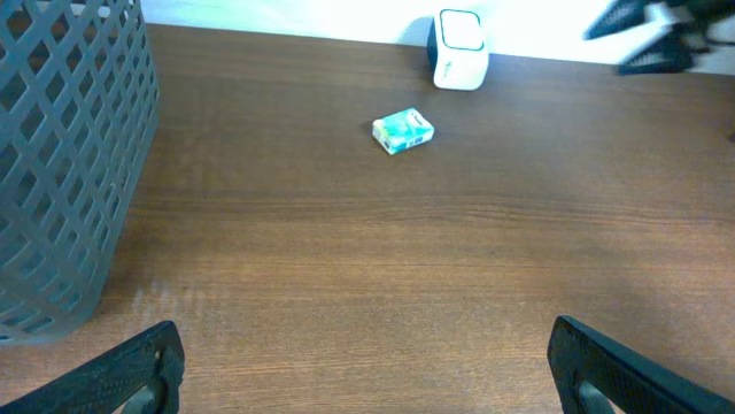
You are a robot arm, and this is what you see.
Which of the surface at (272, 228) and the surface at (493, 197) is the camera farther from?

The surface at (493, 197) sits farther back.

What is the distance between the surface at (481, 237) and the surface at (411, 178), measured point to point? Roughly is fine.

Looks like 12cm.

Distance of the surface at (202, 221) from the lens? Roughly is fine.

The surface at (202, 221) sits about 42cm away.

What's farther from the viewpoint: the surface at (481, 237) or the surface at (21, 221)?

the surface at (481, 237)

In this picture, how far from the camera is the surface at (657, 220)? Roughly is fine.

Maybe 53cm.

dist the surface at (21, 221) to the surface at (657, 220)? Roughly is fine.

approx 69cm

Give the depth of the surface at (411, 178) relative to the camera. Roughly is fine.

Approximately 51cm.

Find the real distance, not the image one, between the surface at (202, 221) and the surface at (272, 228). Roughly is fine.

Close to 8cm.

